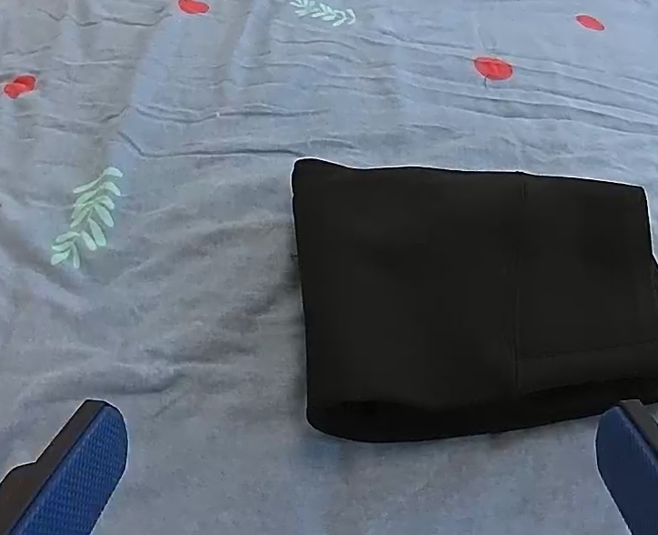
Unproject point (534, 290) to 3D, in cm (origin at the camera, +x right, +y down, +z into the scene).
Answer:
(11.6, 1.4, 30.1)

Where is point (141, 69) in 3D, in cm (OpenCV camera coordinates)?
(-19.7, -20.3, 53.2)

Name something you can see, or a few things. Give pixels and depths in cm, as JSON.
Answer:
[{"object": "blue patterned bed", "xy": [262, 68], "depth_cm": 52.8}, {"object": "black pants", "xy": [482, 297], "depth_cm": 29.9}]

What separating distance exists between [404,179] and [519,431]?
0.563 ft

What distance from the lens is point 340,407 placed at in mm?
267

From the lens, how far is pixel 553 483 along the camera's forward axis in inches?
10.99

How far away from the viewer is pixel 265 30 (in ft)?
1.904

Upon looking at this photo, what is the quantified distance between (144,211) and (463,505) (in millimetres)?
302

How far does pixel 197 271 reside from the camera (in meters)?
0.375

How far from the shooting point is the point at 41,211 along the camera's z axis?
41.0 cm

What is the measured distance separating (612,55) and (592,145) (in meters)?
0.223

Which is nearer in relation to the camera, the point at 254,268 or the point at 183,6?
the point at 254,268

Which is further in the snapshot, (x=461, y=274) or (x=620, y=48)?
(x=620, y=48)

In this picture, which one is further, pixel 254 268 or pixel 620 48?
pixel 620 48

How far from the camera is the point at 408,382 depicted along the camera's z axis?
10.66 inches

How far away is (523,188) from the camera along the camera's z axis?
1.122 feet

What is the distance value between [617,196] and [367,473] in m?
0.239

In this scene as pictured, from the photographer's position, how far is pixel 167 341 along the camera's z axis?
0.340 m
